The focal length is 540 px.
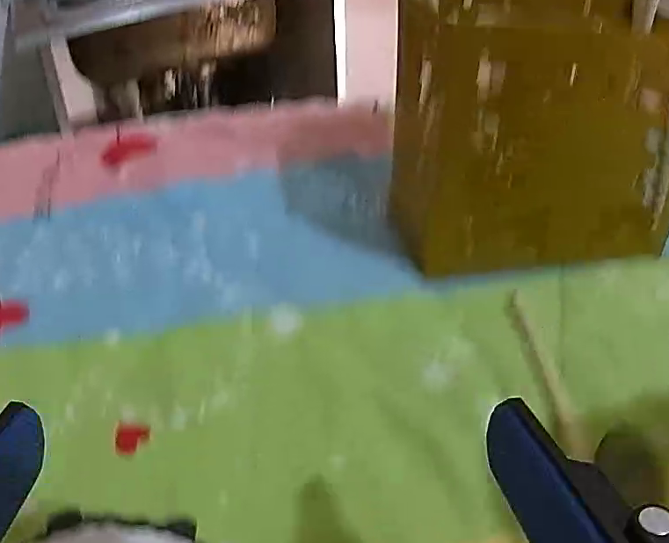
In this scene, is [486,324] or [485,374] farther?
[486,324]

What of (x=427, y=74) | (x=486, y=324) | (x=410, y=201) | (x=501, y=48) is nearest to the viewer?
(x=501, y=48)

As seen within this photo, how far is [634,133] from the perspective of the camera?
222 millimetres

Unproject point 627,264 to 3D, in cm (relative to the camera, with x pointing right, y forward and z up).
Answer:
(16.1, 26.7, 0.2)

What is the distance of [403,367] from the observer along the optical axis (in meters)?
0.219

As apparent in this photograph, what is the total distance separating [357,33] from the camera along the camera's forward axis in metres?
1.123

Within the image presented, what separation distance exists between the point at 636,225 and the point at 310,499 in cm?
21.4

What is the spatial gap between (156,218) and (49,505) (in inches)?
6.78

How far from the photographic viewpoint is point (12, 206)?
30.3 centimetres

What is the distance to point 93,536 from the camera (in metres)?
0.158

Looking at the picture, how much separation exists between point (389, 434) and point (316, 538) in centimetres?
4.8

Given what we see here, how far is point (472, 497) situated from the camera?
0.574 ft

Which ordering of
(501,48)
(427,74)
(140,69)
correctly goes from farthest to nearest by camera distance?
(140,69) > (427,74) > (501,48)

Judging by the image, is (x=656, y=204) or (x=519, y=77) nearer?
(x=519, y=77)

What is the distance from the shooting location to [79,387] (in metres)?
0.204

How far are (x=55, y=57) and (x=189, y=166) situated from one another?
2.542 feet

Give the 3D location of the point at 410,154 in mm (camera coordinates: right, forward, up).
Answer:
(38, 262, 57)

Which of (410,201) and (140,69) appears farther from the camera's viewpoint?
(140,69)

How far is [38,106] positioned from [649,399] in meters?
1.532

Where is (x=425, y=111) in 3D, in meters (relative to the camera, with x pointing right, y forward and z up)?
(0.041, 0.228, 0.069)

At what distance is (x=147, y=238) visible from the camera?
27.7 centimetres

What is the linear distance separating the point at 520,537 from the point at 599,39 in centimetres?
19.0

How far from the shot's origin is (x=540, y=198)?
23.8cm
